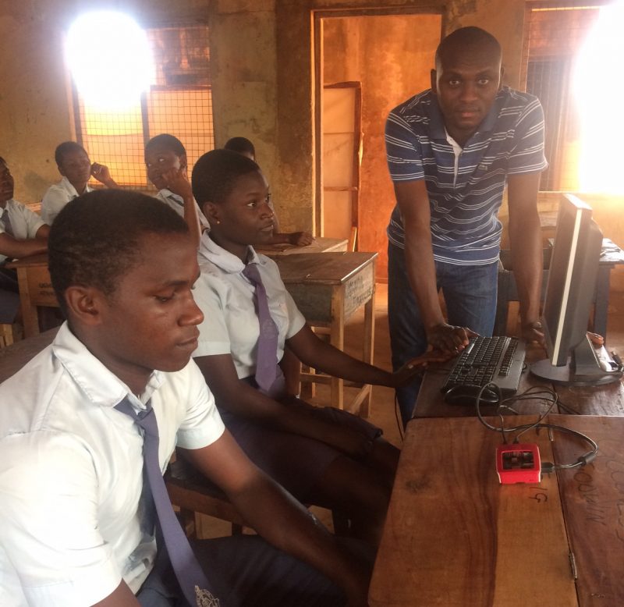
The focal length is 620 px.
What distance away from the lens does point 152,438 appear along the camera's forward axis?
1.02 metres

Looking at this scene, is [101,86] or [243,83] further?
[101,86]

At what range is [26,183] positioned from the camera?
6094 millimetres

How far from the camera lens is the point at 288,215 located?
5.29 meters

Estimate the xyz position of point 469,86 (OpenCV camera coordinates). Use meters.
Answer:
(0.45, -0.62, 1.78)

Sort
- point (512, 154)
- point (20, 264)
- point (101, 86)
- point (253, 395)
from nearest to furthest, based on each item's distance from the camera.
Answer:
point (253, 395), point (512, 154), point (20, 264), point (101, 86)

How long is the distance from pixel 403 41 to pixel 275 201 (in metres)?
2.20

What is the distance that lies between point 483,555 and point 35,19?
641cm

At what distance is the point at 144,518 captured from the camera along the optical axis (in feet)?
3.63

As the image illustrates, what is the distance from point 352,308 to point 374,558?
5.93 feet

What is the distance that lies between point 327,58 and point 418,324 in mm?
4830

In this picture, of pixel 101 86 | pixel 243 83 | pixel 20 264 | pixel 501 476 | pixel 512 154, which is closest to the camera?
pixel 501 476

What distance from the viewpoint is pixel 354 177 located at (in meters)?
6.19

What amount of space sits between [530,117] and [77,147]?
3506 mm

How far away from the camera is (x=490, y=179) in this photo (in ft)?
6.79

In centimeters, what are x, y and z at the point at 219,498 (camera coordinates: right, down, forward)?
(-20, 42, 134)

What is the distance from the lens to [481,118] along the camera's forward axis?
1898 millimetres

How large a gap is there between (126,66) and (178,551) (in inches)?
225

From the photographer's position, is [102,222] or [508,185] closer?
[102,222]

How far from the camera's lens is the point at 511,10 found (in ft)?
14.8

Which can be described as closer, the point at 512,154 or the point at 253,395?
the point at 253,395

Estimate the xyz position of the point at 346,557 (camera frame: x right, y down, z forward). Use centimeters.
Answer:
(7, 48, 119)

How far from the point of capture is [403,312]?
2225 millimetres
